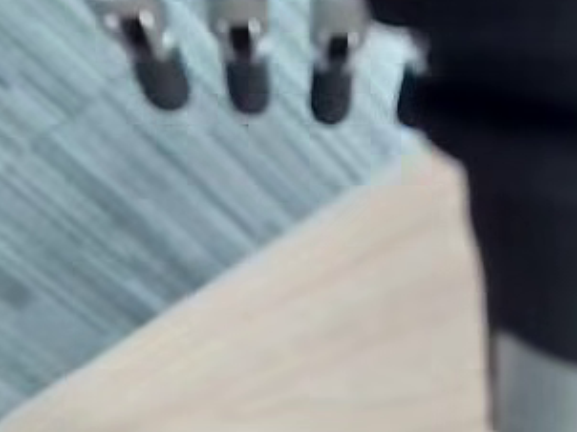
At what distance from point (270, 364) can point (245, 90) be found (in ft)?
0.41

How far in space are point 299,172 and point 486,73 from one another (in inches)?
40.79

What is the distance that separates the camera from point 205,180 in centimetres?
92.7

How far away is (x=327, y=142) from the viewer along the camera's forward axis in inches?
46.69

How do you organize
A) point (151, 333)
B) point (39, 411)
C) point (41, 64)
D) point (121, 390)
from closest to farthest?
point (151, 333) → point (121, 390) → point (39, 411) → point (41, 64)

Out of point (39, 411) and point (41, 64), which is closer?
point (39, 411)

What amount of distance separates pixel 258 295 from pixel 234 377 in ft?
0.20

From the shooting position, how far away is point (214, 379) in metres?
0.30

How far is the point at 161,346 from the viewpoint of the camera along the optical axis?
31.6cm

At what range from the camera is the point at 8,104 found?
30.42 inches

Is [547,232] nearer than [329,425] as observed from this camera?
Yes

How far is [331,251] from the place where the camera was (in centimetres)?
21.8

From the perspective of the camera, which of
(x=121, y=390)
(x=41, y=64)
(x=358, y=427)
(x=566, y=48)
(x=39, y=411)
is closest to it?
(x=566, y=48)

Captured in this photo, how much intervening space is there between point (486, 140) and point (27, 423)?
0.53 m

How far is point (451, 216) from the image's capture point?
0.595ft

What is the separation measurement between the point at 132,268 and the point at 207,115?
0.33m

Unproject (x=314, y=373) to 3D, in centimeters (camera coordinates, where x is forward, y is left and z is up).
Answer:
(25.0, -1.1, -6.9)

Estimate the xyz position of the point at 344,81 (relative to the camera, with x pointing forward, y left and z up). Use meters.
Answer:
(0.211, -0.020, 0.049)

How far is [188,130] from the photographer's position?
0.95m

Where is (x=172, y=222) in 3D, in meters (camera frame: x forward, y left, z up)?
(0.852, 0.168, -0.009)

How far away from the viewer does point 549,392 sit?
5.9cm

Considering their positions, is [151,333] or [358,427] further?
[151,333]

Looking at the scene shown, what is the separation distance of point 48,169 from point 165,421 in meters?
0.51
